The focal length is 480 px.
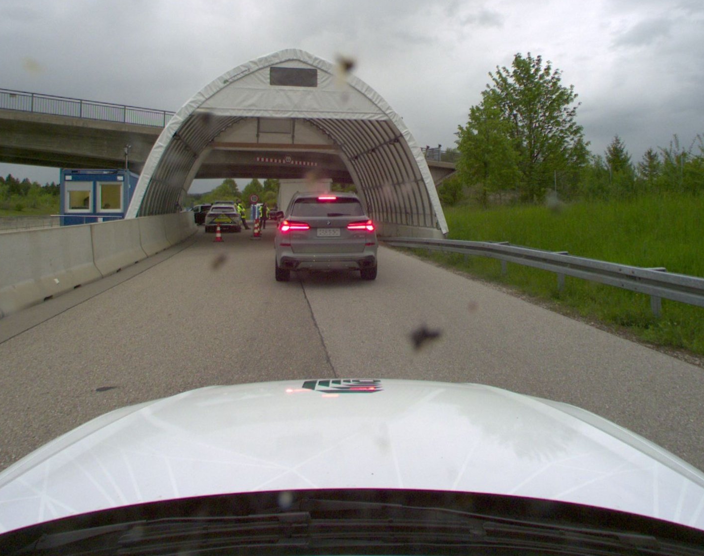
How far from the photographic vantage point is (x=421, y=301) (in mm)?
7470

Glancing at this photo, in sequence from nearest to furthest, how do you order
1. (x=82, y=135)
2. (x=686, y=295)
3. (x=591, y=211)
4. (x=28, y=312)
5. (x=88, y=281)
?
(x=686, y=295), (x=28, y=312), (x=88, y=281), (x=591, y=211), (x=82, y=135)

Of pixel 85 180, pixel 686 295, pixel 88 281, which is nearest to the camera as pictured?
pixel 686 295

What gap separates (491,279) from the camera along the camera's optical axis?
32.2 ft

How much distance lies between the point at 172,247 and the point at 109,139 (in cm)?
1811

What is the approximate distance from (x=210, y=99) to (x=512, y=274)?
35.5 ft

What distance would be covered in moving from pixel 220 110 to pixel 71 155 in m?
19.9

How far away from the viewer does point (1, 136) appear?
86.1 feet

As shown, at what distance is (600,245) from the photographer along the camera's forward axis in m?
9.81

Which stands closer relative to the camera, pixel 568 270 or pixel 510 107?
pixel 568 270

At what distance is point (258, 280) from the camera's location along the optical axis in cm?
933

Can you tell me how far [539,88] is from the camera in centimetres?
2897

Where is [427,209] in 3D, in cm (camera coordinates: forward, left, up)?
(1814, -286, 258)

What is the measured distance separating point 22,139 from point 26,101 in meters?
2.67

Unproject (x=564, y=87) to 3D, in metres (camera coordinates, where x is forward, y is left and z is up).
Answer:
(29.85, -13.70, 12.08)

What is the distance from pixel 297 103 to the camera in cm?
1544

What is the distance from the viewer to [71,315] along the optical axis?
6.61 m

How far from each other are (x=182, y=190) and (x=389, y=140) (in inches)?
471

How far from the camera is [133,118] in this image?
94.6ft

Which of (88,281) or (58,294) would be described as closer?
(58,294)

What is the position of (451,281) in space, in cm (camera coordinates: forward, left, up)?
(931, -187, -2)

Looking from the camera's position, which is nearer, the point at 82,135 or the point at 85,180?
the point at 85,180

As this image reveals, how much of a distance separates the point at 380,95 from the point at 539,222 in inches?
264
